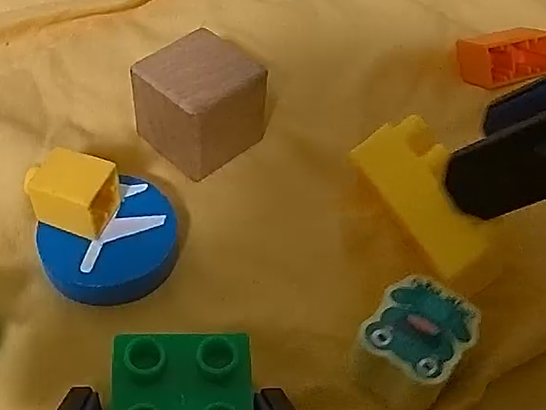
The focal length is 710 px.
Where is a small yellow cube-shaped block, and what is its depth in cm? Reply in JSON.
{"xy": [74, 191], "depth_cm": 17.5}
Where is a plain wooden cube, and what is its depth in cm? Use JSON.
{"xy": [198, 101], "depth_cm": 18.8}
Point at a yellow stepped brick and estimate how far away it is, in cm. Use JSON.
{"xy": [422, 194], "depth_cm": 17.5}
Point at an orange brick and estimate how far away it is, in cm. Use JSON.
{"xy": [507, 57], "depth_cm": 21.6}
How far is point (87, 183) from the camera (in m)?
0.18
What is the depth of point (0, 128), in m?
0.20
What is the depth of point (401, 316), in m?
0.16
